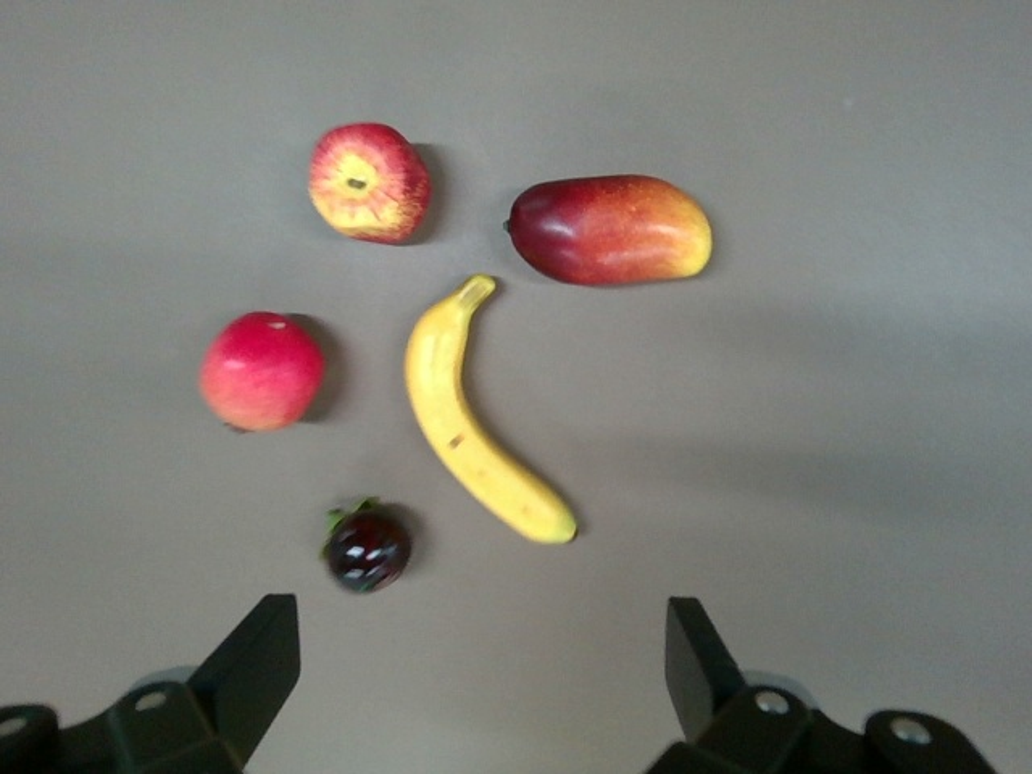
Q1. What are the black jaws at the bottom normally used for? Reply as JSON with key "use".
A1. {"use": "gripping and picking up objects"}

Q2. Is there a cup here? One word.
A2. No

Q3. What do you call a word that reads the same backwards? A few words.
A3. A palindrome

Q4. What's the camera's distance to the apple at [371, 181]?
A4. 0.365 m

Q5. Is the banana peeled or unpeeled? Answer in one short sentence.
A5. The banana is unpeeled.

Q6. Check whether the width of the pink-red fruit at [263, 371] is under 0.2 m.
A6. yes

